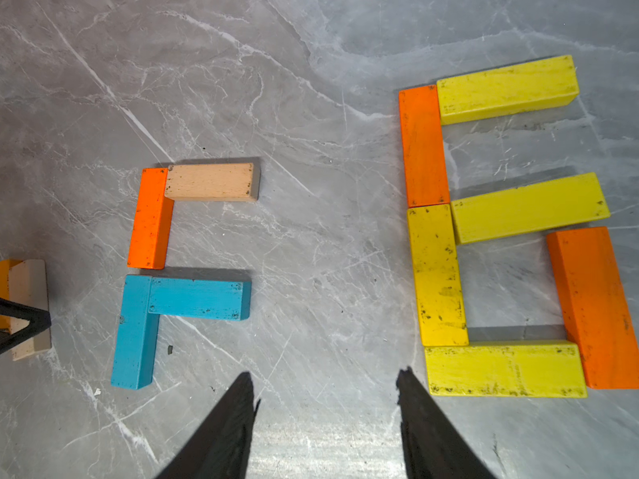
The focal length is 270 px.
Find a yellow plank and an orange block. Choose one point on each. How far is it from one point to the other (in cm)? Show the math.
Yellow plank: pixel (533, 85), depth ≈ 19.2 cm
Orange block: pixel (592, 297), depth ≈ 16.6 cm
Offset across the image ≈ 13.6 cm
Depth offset = 19.2 - 16.6 = 2.6 cm
Distance = √(offset across the image² + depth offset²) = √(13.6² + 2.6²) = 13.8 cm
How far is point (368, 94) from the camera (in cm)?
23.6
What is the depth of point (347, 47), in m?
0.247
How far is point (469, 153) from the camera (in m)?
0.209
